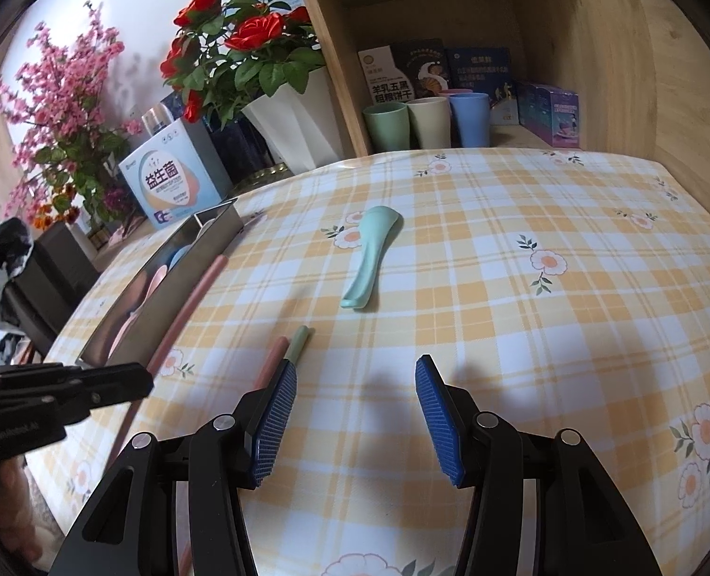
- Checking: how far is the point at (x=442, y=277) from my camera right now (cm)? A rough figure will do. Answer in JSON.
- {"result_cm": 21}
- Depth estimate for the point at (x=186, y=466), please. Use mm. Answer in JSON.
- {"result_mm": 61}
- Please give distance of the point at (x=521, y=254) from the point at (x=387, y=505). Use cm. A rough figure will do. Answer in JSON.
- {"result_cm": 19}
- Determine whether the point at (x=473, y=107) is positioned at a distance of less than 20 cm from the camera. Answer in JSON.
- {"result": false}
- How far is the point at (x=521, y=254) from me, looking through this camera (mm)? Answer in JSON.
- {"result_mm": 198}
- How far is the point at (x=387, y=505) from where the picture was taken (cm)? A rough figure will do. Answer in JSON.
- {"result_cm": 11}
